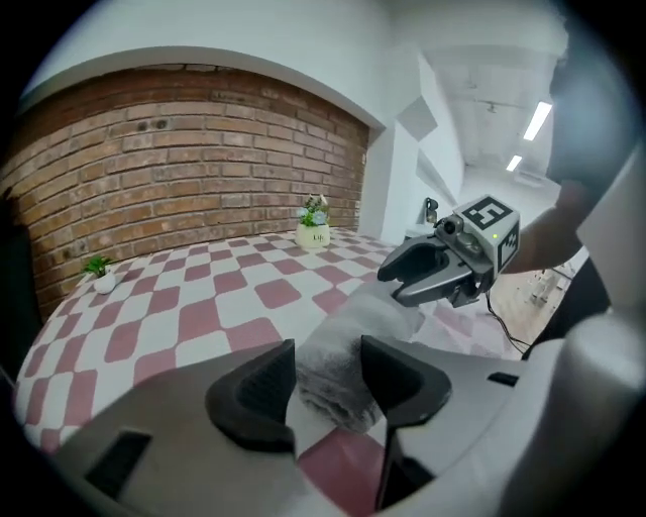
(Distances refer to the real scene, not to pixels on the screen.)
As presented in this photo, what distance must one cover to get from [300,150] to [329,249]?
50.4 centimetres

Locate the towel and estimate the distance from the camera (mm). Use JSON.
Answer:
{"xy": [338, 380], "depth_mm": 94}

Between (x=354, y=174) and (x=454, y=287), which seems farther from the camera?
(x=354, y=174)

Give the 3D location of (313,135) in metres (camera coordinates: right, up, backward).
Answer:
(-0.062, 0.620, -0.620)

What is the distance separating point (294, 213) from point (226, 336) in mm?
645

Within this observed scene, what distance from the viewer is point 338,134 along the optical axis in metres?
0.702

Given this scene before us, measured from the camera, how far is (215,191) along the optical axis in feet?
1.519

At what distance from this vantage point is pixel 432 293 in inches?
5.95

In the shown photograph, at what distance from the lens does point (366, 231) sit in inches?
40.78

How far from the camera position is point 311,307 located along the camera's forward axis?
249 millimetres

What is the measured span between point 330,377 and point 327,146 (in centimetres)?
91.5

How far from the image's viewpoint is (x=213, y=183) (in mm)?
448

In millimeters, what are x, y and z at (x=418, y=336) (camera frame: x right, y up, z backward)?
(140, -114, -197)

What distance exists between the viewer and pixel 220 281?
0.290 metres

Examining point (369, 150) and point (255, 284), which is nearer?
point (255, 284)

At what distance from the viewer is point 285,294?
10.86 inches

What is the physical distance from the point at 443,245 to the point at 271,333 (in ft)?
0.886

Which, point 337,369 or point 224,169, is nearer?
point 337,369
